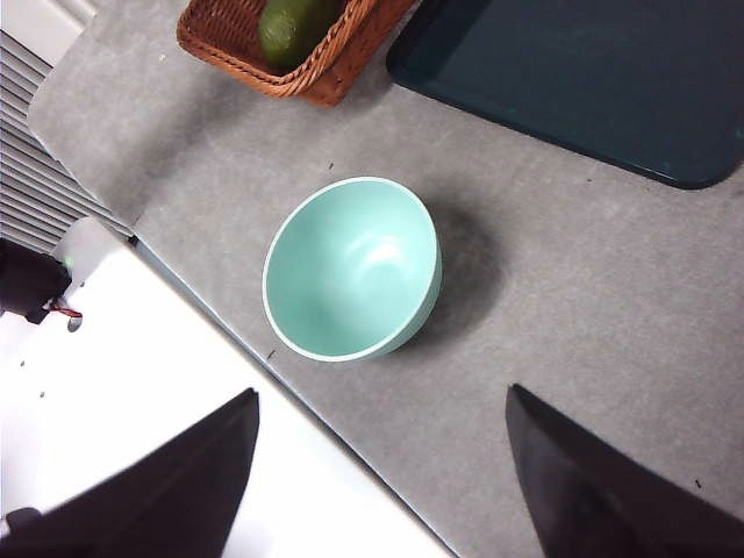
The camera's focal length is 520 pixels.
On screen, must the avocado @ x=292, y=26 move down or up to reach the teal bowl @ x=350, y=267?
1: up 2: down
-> 2
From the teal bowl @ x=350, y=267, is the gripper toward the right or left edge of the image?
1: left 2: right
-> 2
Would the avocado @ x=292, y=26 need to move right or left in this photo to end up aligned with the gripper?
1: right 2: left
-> 1
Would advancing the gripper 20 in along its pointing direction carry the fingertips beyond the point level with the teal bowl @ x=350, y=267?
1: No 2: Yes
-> 2
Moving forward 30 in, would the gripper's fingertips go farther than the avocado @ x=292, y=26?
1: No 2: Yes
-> 2
